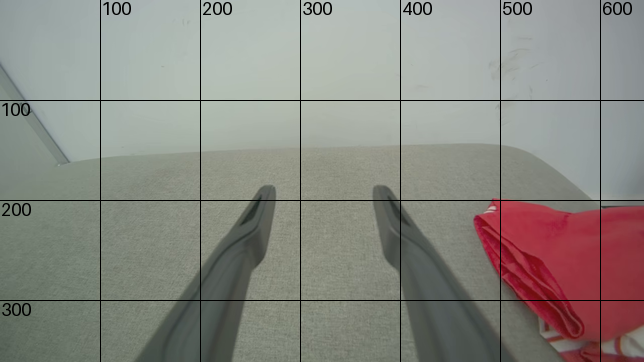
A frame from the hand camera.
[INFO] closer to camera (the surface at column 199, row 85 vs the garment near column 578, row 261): garment near column 578, row 261
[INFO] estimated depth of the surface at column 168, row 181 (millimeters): 426
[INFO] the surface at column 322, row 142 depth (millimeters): 694
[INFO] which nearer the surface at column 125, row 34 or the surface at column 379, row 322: surface at column 379, row 322
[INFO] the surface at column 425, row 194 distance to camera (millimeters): 345
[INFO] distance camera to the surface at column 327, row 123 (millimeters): 665
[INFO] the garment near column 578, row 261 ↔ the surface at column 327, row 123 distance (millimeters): 552
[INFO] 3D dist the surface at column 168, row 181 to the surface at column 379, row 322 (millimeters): 401
